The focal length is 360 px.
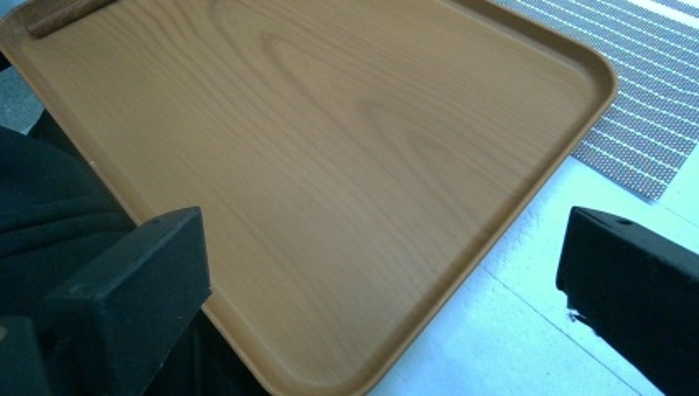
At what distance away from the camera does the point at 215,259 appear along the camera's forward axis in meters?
0.182

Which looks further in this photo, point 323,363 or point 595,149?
point 595,149

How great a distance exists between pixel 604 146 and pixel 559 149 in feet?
0.095

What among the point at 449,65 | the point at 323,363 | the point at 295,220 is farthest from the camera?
the point at 449,65

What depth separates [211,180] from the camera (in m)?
0.205

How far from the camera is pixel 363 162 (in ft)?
0.672

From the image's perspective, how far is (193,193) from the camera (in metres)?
0.202

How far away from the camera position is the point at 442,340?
162 millimetres

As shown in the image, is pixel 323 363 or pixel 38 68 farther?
pixel 38 68

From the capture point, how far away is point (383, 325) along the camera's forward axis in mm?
163

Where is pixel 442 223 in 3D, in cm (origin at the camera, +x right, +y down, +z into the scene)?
(4.8, 1.3, 18.5)

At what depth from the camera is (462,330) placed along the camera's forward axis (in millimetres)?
164

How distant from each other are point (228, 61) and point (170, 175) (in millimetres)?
95

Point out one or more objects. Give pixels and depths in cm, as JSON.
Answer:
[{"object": "tray", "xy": [330, 124], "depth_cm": 21.9}, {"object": "placemat", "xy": [635, 91], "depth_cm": 22.2}]

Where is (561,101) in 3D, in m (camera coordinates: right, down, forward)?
(0.130, -0.059, 0.218)

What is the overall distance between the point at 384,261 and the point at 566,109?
146 mm

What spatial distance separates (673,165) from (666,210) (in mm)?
30

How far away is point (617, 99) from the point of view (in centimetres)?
22.0
